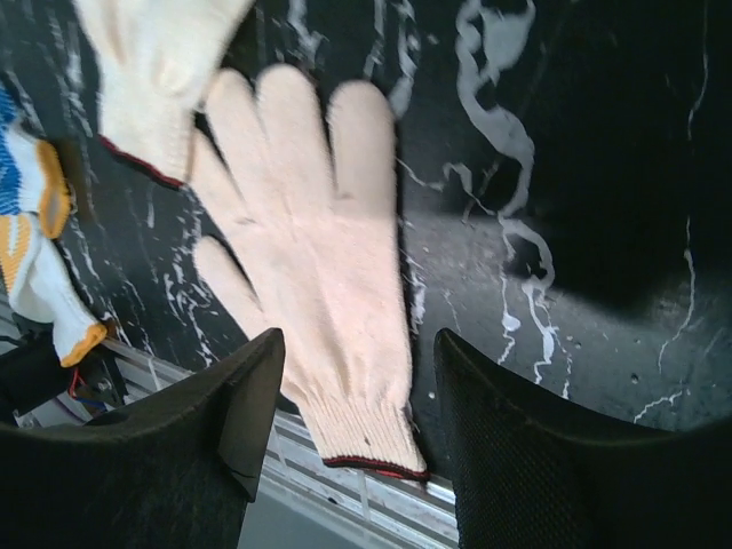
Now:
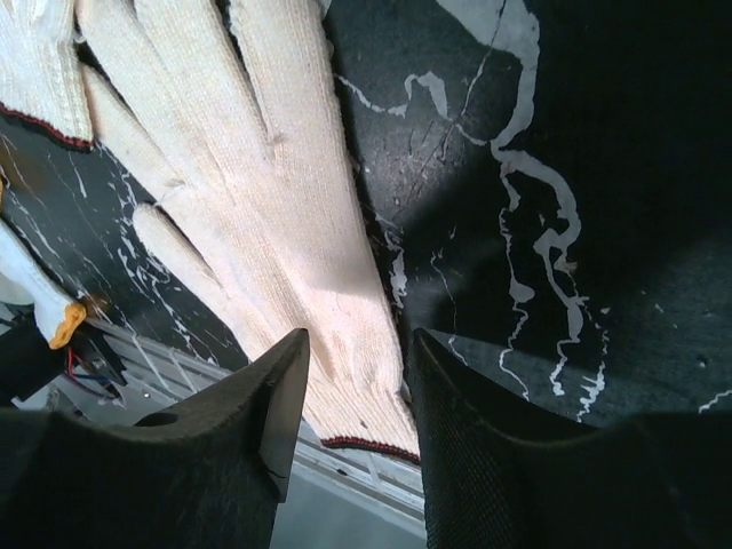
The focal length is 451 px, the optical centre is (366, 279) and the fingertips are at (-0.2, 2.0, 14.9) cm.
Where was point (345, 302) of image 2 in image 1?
[371, 326]
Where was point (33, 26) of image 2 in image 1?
[168, 97]
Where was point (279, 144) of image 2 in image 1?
[345, 200]
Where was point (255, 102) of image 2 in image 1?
[333, 169]
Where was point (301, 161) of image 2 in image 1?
[359, 214]
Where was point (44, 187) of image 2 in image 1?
[111, 216]
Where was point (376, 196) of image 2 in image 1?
[411, 244]
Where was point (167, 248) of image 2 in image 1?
[219, 275]
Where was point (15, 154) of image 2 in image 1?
[95, 187]
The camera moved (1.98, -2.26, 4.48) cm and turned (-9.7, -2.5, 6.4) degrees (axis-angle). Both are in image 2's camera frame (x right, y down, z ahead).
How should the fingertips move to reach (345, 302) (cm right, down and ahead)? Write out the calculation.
In image 1: (371, 326)
Lens distortion: small
Without the rotation = (371, 326) rotated by (9.7, 2.5, -6.4) degrees = (392, 248)
Parallax in y = 248 − 302 = -54 px
Pixels from centre = 248 − 279 = -31 px
Depth = (focal length × move down − pixels from centre × move ahead) ÷ parallax = (451 × (-2.26) − (-31) × 4.48) ÷ (-54) = (-1019.26 − (-138.88)) ÷ (-54) = -880.38 ÷ (-54) = 16.3 cm
Right of the camera = (x − centre x) × depth ÷ focal length = (345 − 366) × 16.3 ÷ 451 = -0.8 cm
Down from the camera = (y − centre y) × depth ÷ focal length = (302 − 279) × 16.3 ÷ 451 = 0.8 cm
Offset = (right, down, depth) − fingertips = (-0.8, 0.8, 16.3) − (-0.2, 2.0, 14.9) = (-0.6, -1.2, 1.4) cm
Would closing now pinch that exact spot? no
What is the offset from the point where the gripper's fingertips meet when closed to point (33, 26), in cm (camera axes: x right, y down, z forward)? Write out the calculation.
In image 1: (168, 97)
Lens distortion: small
Without the rotation = (168, 97) rotated by (9.7, 2.5, -6.4) degrees = (151, 30)
Parallax in x = 151 − 33 = 118 px
Pixels from centre = 151 − 366 = -215 px
Depth = (focal length × move right − pixels from centre × move ahead) ÷ parallax = (451 × 1.98 − (-215) × 4.48) ÷ 118 = (892.98 − (-963.2)) ÷ 118 = 1856.18 ÷ 118 = 15.7 cm
Right of the camera ≈ -11.7 cm
Down from the camera ≈ -8.9 cm
Offset = (right, down, depth) − fingertips = (-11.7, -8.9, 15.7) − (-0.2, 2.0, 14.9) = (-11.5, -10.9, 0.8) cm
Would closing now pinch that exact spot? no
